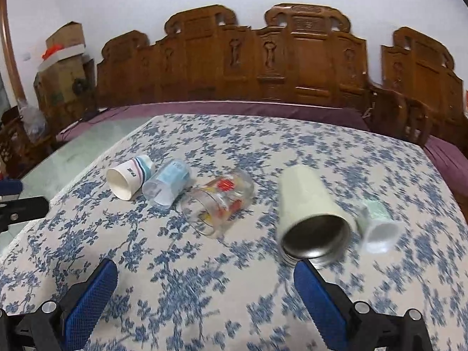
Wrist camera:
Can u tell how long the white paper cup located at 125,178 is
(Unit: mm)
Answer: 100 millimeters
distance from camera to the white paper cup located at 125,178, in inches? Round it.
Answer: 15 inches
